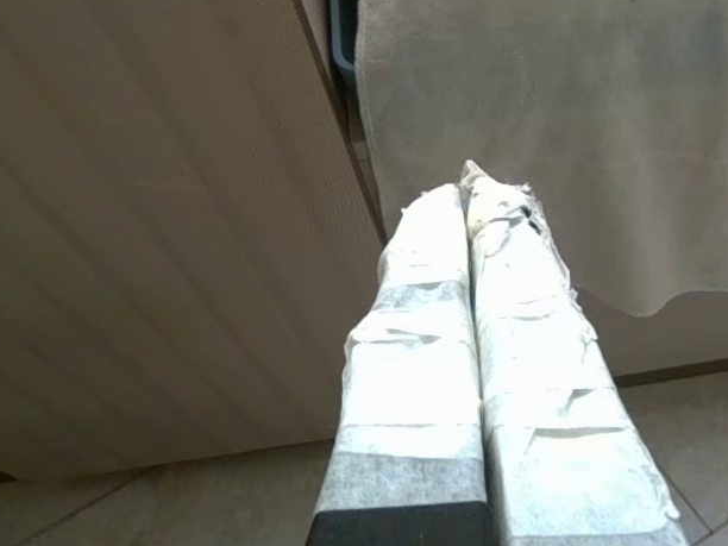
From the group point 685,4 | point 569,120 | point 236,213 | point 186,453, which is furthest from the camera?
point 186,453

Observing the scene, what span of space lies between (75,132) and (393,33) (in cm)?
15.8

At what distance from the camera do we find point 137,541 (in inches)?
29.72

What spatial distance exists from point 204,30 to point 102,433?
1.493 feet

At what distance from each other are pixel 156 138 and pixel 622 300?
318mm

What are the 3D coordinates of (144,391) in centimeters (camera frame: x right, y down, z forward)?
(-17.0, 9.2, 60.6)

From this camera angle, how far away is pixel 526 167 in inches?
16.64

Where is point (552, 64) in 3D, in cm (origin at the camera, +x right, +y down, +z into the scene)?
(9.2, -10.1, 36.4)

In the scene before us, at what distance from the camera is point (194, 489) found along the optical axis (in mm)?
769

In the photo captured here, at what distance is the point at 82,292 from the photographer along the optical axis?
19.03 inches

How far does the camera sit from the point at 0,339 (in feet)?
1.724

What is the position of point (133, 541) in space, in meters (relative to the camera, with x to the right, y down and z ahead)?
(-0.221, 0.259, 0.755)

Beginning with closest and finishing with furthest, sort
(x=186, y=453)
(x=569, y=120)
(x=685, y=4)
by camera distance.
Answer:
(x=685, y=4), (x=569, y=120), (x=186, y=453)

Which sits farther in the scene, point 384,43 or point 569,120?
point 569,120

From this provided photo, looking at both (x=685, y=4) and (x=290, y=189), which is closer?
(x=685, y=4)

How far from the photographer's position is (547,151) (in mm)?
410

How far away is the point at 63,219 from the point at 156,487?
434 mm

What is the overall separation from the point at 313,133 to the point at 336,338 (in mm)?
211

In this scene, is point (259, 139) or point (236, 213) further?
point (236, 213)

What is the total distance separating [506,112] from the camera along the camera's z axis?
388 millimetres

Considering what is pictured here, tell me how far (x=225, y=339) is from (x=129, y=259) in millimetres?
111

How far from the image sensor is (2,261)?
1.482ft

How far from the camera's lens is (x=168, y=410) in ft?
2.098
